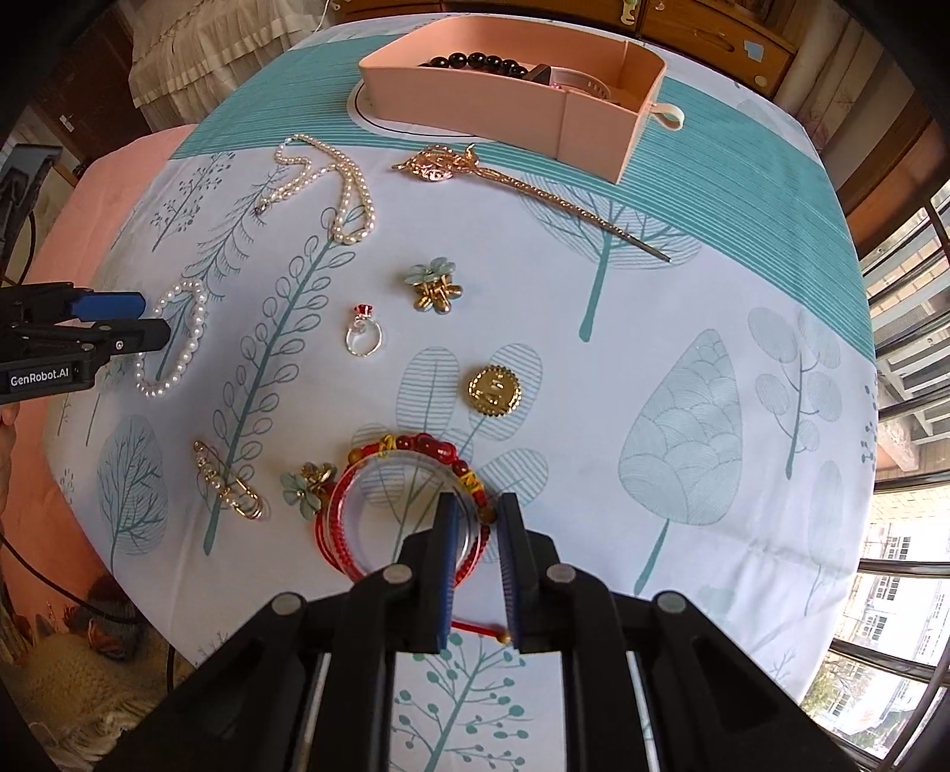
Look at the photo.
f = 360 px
Input: how far away is the white cloth @ 701,369 from the camera in this shot
Output: 13.6 cm, roughly.
Input: What would you say the width of the round gold button @ 494,391 is?
Output: I'd say 1.9 cm.
Input: What is the direct line distance between the gold safety-pin brooch @ 228,484 and the red stone @ 364,335?
Output: Looks like 9.5 cm.
Input: How far is the pink open box @ 505,113 from where the picture was taken?
Output: 14.7 cm or so.
Input: Please give distance of the green-and-gold flower brooch @ 434,285 from the white cloth @ 701,369.
Output: Close to 11.9 cm.
